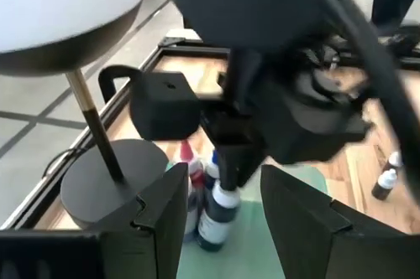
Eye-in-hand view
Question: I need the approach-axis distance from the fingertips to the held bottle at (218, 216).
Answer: About 13.3 cm.

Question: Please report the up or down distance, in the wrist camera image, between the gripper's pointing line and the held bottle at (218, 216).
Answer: Down by 12.1 cm.

